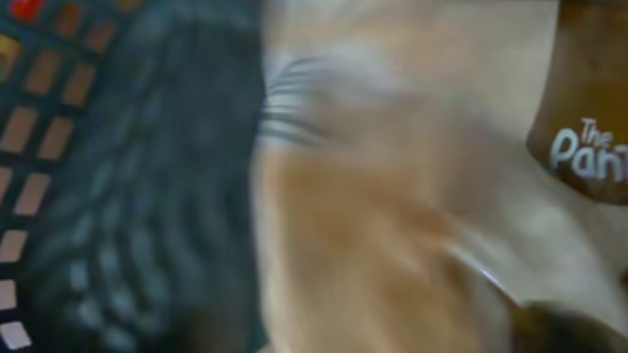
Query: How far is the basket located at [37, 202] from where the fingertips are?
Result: 284 millimeters
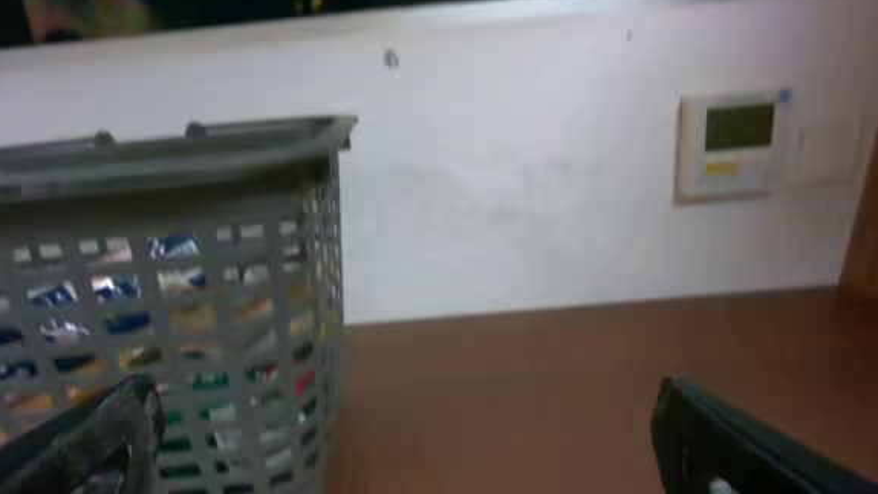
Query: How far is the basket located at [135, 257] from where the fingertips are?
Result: 224 millimeters
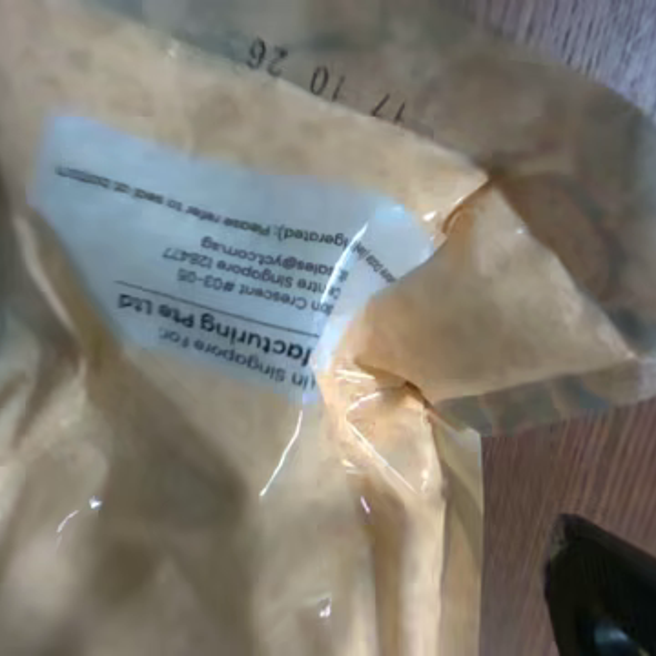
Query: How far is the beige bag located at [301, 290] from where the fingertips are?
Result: 42 millimeters
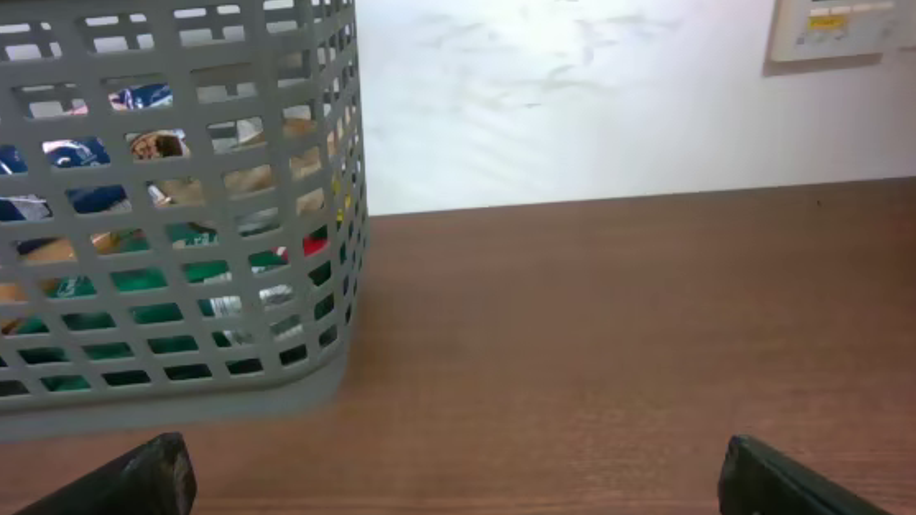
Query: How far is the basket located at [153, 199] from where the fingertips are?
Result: 227 millimeters
